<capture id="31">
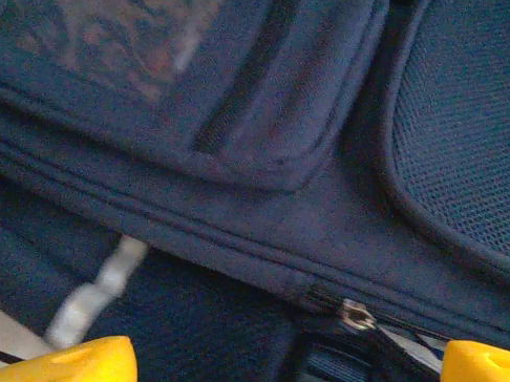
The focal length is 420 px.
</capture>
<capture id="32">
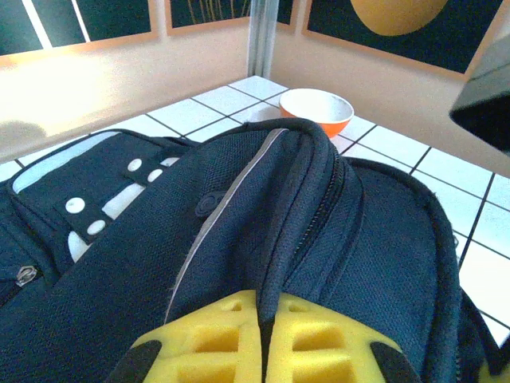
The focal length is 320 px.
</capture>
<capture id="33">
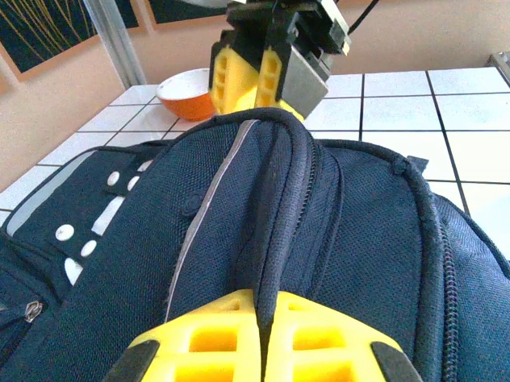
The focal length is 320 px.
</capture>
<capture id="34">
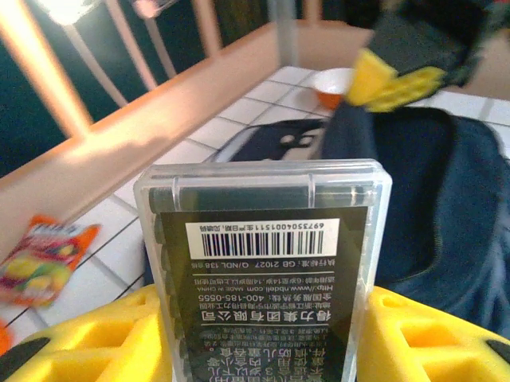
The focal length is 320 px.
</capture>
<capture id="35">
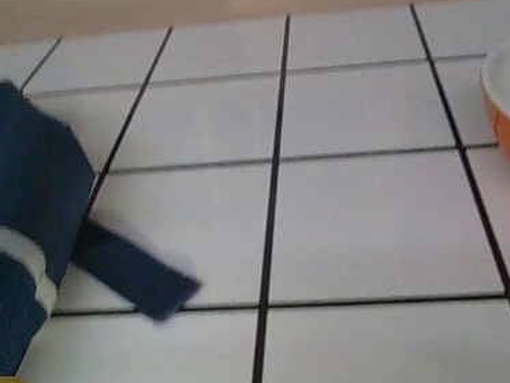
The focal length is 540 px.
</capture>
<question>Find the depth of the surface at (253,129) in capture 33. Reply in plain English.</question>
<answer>It's roughly 128mm from the lens.</answer>
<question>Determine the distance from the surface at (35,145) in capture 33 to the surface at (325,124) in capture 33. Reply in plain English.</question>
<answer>I'd say 494mm.</answer>
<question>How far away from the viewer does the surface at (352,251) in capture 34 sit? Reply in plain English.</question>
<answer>72mm.</answer>
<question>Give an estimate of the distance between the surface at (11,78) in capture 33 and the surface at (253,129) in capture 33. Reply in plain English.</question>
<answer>571mm</answer>
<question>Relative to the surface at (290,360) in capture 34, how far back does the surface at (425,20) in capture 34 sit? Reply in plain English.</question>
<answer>by 140mm</answer>
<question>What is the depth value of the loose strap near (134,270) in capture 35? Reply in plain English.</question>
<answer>247mm from the camera.</answer>
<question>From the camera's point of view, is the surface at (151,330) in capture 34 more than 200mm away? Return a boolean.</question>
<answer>false</answer>
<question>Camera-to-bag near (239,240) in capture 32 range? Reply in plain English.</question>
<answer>I'd say 117mm.</answer>
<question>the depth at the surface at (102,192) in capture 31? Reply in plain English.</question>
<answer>Somewhere near 149mm.</answer>
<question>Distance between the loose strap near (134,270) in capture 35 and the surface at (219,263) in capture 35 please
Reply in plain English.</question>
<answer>38mm</answer>
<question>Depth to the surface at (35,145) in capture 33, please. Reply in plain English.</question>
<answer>549mm or so.</answer>
